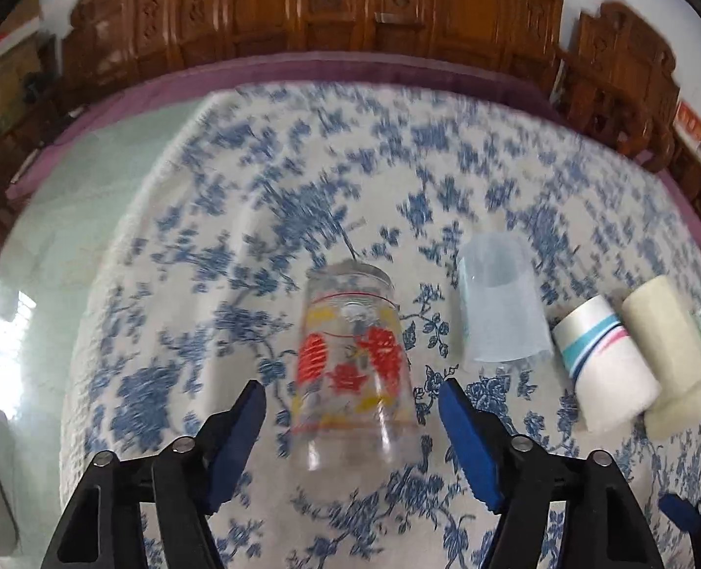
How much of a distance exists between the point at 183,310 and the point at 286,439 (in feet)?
0.400

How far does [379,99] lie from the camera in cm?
37.2

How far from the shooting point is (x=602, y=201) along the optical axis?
0.997 feet

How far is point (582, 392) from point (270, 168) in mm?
334

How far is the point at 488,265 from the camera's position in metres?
0.178

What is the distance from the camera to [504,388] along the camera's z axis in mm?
181

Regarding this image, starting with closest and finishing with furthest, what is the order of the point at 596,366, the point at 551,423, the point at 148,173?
the point at 596,366 → the point at 551,423 → the point at 148,173

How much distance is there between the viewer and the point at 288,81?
0.662 meters

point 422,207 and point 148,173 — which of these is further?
point 148,173

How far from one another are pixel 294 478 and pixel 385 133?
34.7cm

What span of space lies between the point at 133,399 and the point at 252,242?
0.508 feet

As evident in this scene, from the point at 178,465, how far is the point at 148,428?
0.473 ft

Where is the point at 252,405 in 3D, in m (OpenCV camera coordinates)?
(-0.036, 0.043, 0.099)

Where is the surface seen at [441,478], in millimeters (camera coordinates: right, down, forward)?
(56, 118, 152)

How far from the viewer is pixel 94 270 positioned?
22.1 cm

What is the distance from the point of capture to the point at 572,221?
27.2 centimetres

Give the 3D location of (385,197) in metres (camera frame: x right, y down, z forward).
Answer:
(0.032, -0.079, 0.266)

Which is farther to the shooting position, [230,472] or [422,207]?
[422,207]

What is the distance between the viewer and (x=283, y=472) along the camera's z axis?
0.498 feet

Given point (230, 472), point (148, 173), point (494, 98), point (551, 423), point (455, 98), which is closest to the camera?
point (230, 472)

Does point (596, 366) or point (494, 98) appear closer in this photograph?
point (596, 366)

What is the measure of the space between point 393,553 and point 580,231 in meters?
0.355

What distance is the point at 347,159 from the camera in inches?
11.52
